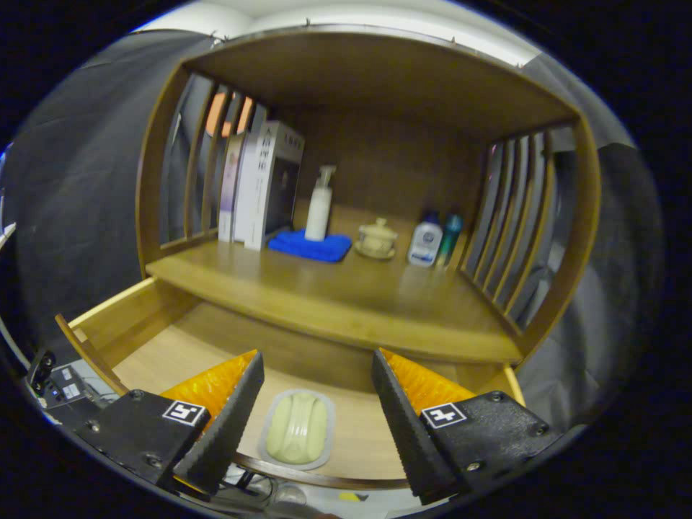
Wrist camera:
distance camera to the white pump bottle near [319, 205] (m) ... 0.478
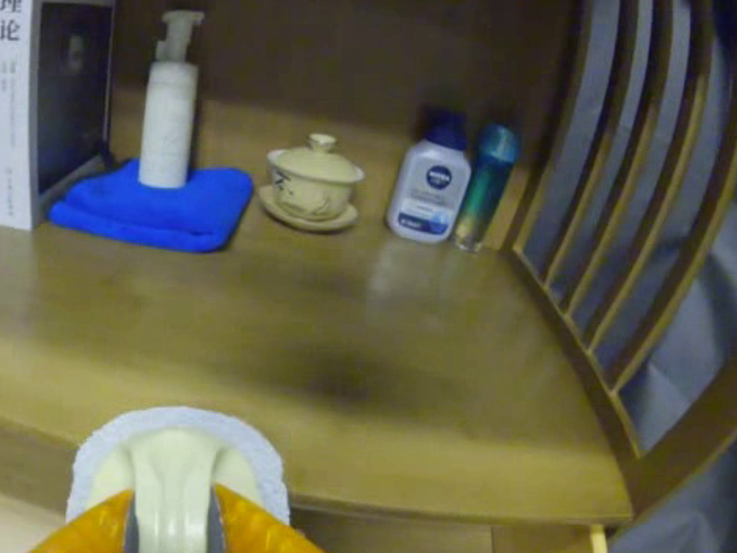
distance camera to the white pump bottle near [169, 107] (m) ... 0.380
